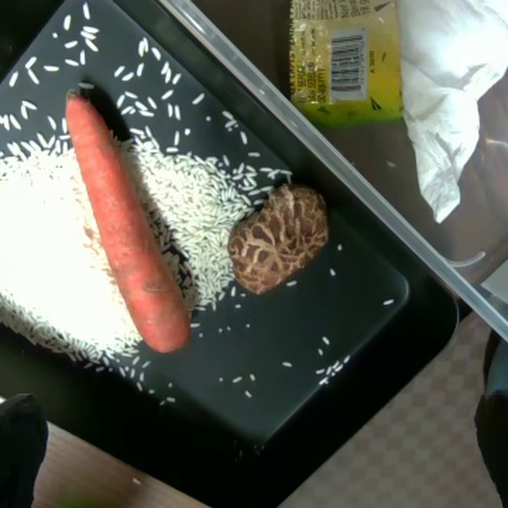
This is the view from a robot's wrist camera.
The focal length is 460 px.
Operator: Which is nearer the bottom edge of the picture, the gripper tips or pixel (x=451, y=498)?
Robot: pixel (x=451, y=498)
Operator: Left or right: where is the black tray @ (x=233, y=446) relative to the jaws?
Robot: left
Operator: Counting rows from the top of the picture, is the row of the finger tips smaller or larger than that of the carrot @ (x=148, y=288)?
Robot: larger
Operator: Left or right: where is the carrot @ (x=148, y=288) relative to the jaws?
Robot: left
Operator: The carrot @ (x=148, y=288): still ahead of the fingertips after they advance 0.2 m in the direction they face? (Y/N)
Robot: N
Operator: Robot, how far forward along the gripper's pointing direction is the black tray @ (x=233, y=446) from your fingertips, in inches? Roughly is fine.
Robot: around 6 in
